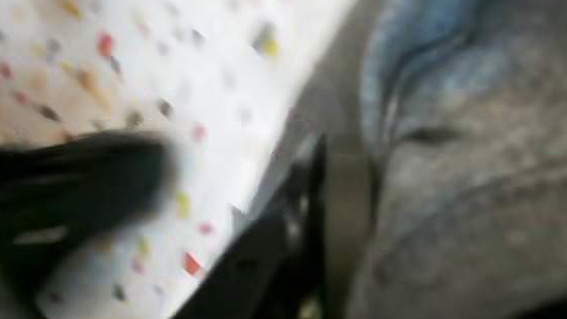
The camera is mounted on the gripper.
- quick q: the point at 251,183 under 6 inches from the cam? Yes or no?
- No
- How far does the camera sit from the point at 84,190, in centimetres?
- 25.0 centimetres
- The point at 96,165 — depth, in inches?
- 9.9 inches
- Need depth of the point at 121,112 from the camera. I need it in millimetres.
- 289 millimetres
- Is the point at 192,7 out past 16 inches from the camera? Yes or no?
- No
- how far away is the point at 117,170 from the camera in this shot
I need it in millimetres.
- 253 millimetres
